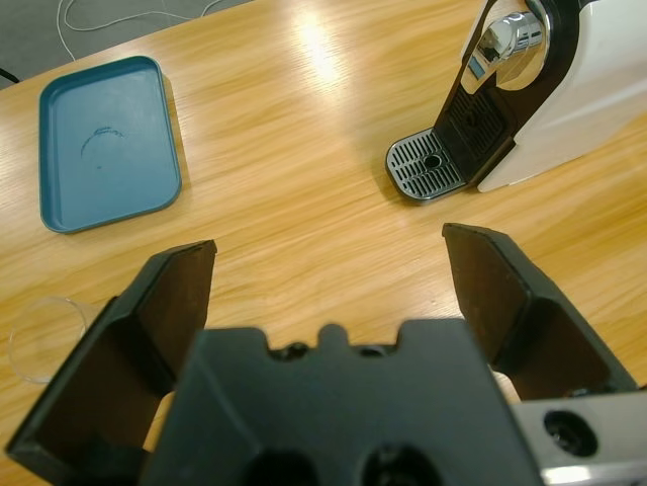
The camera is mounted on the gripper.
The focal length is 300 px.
Comparing the blue tray seen at (108,157) and the drip tray seen at (421,167), the physically smaller object is the drip tray.
To reach the drip tray seen at (421,167), the blue tray seen at (108,157) would have to move horizontally in the image, toward the right.
